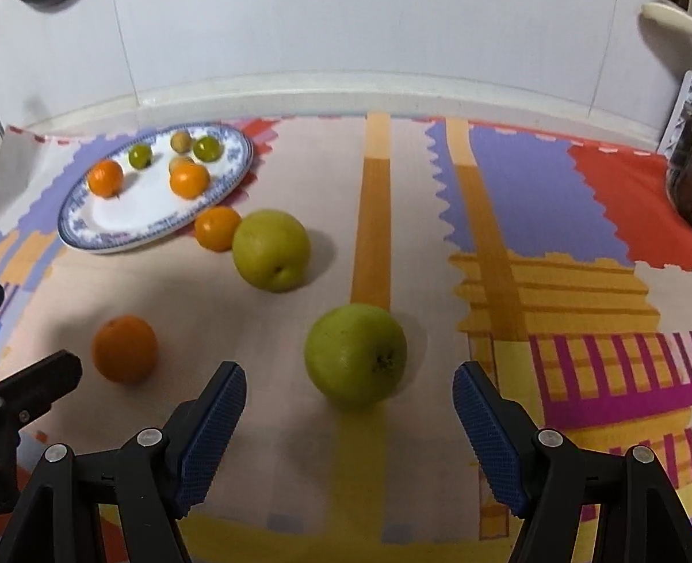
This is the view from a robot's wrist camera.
Operator: Is the camera closer to the spot at (93, 272) than to the spot at (517, 139)?
Robot: yes
Operator: Let me know the depth of the spot at (482, 328). I need it in cm. Leave out the unit.
Robot: 20.1
Operator: distance from the spot at (532, 170) to the spot at (153, 31) (cm)? Leave out the unit.
Robot: 45.8
Operator: Looking at this photo, what's the depth of the spot at (443, 491) (cm)? Leave out the unit.
Robot: 14.3
Operator: For the spot at (164, 140) and the spot at (532, 170), whose distance to the camera is larger?
Robot: spot at (164, 140)
Operator: How much distance separates the camera from the spot at (153, 31) (cm)? Leave out the unit.
Robot: 29.8
